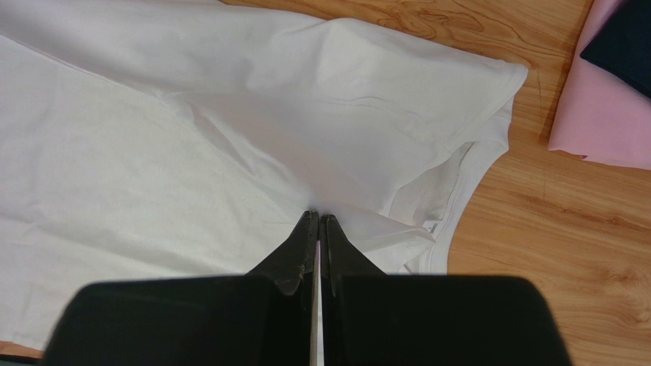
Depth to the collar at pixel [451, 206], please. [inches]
Approximately 11.0 inches.
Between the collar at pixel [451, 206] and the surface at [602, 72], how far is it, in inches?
5.8 inches
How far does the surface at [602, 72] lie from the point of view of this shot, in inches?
I'd estimate 9.6 inches.
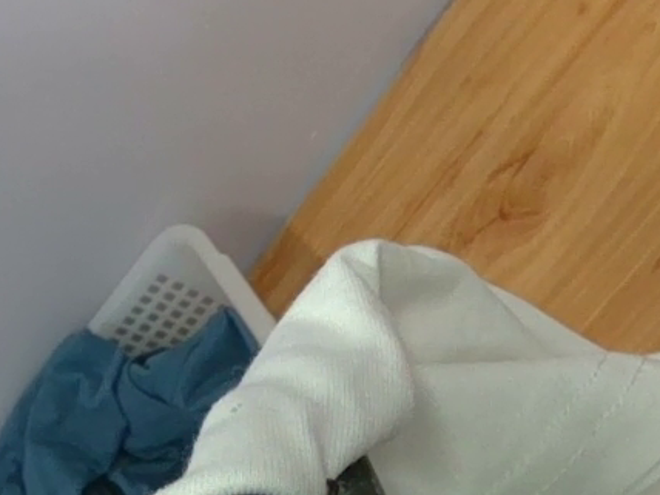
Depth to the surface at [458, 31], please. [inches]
Approximately 28.7 inches.
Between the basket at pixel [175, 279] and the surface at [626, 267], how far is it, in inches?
12.3 inches
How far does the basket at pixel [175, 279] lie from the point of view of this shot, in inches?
I'd estimate 28.2 inches.
